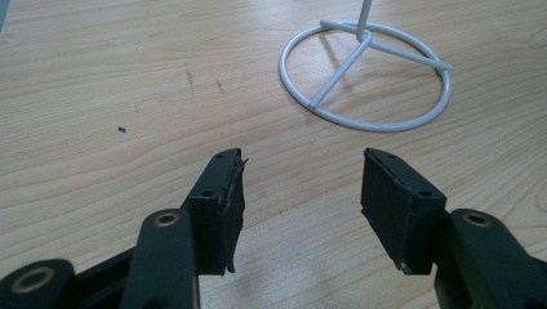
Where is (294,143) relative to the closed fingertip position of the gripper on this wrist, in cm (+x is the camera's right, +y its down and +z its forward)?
(0.4, -0.9, 7.4)

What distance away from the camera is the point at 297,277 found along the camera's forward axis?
13.7 cm

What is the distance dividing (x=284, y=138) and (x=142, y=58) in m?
0.149

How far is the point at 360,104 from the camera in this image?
208mm

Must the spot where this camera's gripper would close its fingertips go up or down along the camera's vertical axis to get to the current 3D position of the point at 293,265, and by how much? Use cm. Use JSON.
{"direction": "down", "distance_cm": 5.4}

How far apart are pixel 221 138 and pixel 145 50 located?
0.415 ft

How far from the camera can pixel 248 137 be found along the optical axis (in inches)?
7.43

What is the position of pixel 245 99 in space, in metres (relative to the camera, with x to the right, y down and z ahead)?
(-0.021, -0.041, 0.210)

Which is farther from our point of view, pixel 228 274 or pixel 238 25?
pixel 238 25

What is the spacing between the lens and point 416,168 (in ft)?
0.577

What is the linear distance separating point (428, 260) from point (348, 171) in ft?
0.329

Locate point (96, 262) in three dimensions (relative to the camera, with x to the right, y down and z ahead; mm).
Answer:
(-89, 54, 138)

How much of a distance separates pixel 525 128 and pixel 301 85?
16.2 centimetres

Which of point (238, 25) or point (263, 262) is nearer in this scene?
point (263, 262)

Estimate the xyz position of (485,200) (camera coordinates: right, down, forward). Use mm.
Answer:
(124, 27, 162)

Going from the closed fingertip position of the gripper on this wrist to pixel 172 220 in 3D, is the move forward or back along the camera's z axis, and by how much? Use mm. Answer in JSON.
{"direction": "back", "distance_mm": 44}

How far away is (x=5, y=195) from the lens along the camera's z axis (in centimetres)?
16.2

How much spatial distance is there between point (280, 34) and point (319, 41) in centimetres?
3.7

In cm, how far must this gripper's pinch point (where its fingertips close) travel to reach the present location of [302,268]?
6.1

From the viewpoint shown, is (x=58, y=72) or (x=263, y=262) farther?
(x=58, y=72)

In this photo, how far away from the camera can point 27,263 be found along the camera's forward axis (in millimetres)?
140

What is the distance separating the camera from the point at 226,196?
7.9 centimetres

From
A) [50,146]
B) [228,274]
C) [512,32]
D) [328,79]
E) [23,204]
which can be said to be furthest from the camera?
[512,32]

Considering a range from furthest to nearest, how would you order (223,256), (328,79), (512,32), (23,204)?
1. (512,32)
2. (328,79)
3. (23,204)
4. (223,256)

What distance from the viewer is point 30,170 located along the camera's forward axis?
172 millimetres

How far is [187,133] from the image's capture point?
190mm

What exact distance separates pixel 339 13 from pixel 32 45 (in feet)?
0.953
